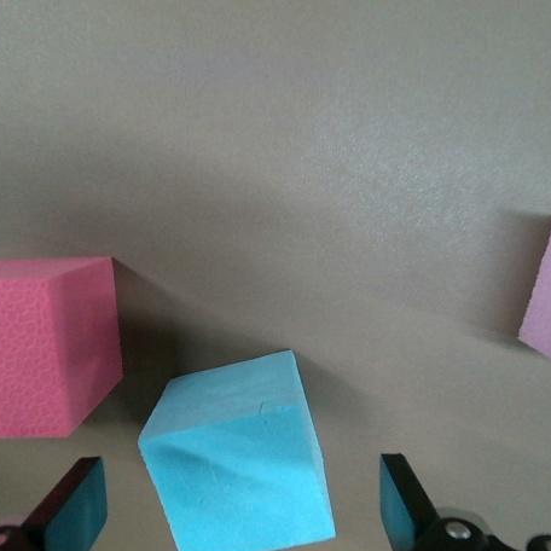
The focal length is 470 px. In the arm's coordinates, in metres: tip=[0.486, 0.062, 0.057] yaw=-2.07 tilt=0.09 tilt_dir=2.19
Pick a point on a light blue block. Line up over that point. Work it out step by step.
Light blue block: at (230, 447)
Spot straight below the gripper: (244, 459)
Error right in the image ≈ -0.006 m
Error up in the image ≈ 0.004 m
Image right, in the arm's axes = (cos(yaw), sin(yaw)) = (cos(-2.07), sin(-2.07)) = (-0.479, -0.878)
Image up, in the arm's axes = (-sin(yaw), cos(yaw)) = (0.878, -0.479)
Move = error right × image right + error up × image up = -0.006 × (-0.479, -0.878) + 0.004 × (0.878, -0.479) = (0.006, 0.003) m
Goal = tip + move = (0.486, 0.062) + (0.006, 0.003) = (0.492, 0.065) m
Length of the move = √(0.006² + 0.003²) = 0.007 m
Already lined up (within 0.02 m)? 0.007 < 0.02, so yes
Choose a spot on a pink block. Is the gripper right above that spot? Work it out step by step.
Pink block: at (7, 351)
Spot straight below the gripper: (244, 459)
Error right in the image ≈ -0.081 m
Error up in the image ≈ 0.040 m
Image right, in the arm's axes = (cos(yaw), sin(yaw)) = (cos(-2.07), sin(-2.07)) = (-0.479, -0.878)
Image up, in the arm's axes = (-sin(yaw), cos(yaw)) = (0.878, -0.479)
Move = error right × image right + error up × image up = -0.081 × (-0.479, -0.878) + 0.040 × (0.878, -0.479) = (0.074, 0.052) m
Goal = tip + move = (0.486, 0.062) + (0.074, 0.052) = (0.560, 0.114) m
Length of the move = √(0.074² + 0.052²) = 0.090 m
Lined up (within 0.02 m)? 0.090 ≥ 0.02, so no
